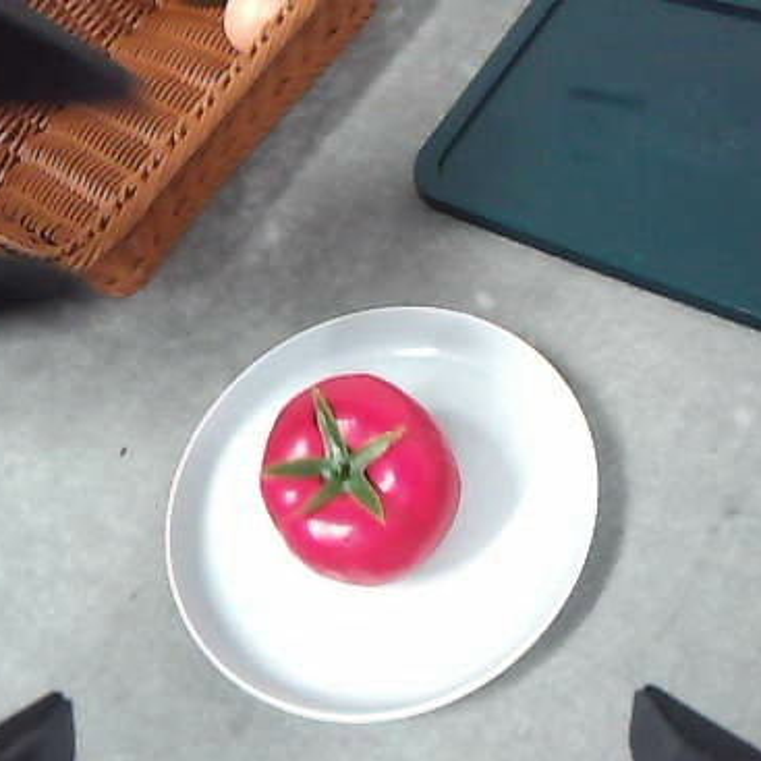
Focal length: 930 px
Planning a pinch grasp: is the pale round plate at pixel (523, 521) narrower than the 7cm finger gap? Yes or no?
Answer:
no
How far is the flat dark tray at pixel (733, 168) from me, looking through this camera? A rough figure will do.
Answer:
42cm
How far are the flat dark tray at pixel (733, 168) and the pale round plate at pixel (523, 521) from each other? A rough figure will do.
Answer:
19cm
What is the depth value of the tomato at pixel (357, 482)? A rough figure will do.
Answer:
34cm
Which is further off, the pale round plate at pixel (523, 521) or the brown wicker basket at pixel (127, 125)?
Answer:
the brown wicker basket
